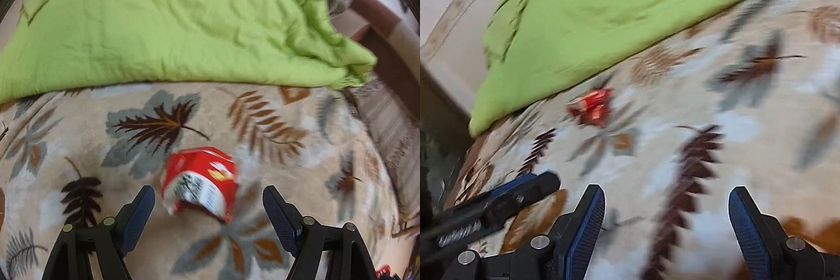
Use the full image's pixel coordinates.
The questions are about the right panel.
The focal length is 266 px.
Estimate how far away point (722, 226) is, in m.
0.228
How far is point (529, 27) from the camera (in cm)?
70.0
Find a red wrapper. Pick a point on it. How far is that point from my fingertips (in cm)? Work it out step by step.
Where the fingertips would meet: at (667, 195), depth ≈ 12.9 cm
Red wrapper: at (592, 105), depth ≈ 47.0 cm
Forward = object depth - fingertip depth = 47.0 - 12.9 = 34.1 cm
Right of the fingertips ≈ -13.4 cm
Down from the fingertips ≈ -6.6 cm
Total distance = sqrt(forward^2 + right^2 + down^2) = sqrt(34.1^2 + (-13.4)^2 + (-6.6)^2) = 37.2 cm
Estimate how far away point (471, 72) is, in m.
1.101
